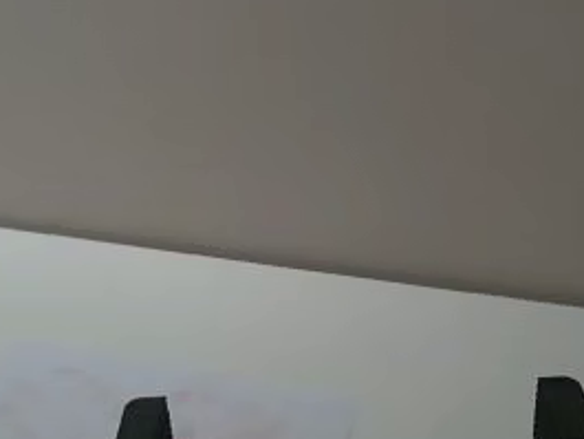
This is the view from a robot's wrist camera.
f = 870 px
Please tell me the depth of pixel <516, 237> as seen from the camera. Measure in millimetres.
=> about 540 millimetres
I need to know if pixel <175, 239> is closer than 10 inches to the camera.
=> no
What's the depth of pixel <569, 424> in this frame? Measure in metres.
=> about 0.153 metres
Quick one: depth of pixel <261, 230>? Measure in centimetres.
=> about 58.8 centimetres
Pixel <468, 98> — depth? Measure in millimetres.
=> about 511 millimetres
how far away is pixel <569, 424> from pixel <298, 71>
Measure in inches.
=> about 15.9 inches
